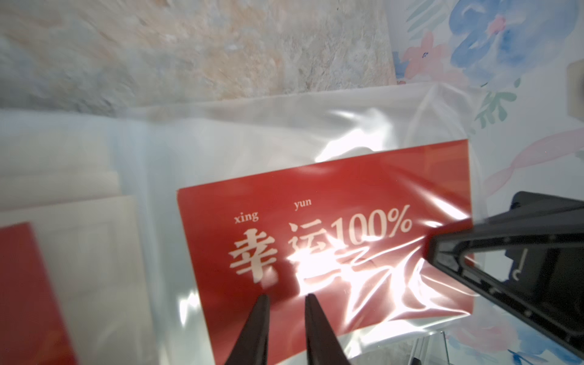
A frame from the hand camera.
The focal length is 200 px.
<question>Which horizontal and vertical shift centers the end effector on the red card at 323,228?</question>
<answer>right by 0.7 inches; up by 0.8 inches</answer>
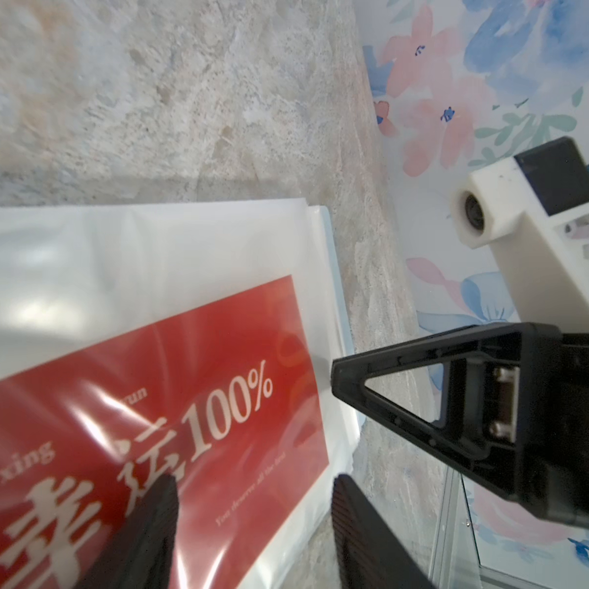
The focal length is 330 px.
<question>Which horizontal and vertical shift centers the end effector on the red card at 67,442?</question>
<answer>left by 1.7 inches; up by 1.1 inches</answer>
